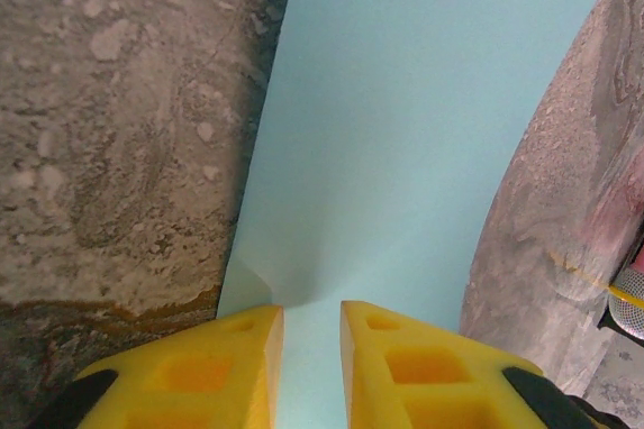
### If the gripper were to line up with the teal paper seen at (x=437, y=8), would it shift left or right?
The teal paper seen at (x=437, y=8)? right.

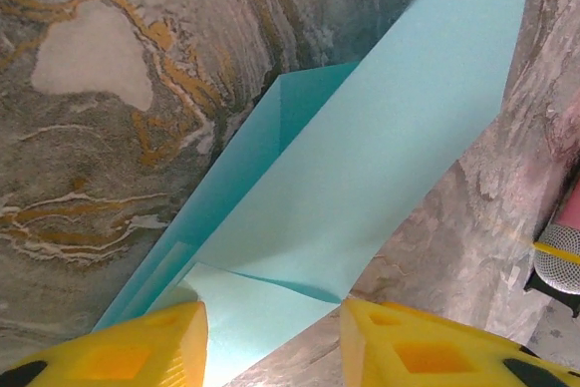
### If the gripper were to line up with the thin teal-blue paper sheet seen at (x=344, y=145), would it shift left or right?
The thin teal-blue paper sheet seen at (x=344, y=145)? right.

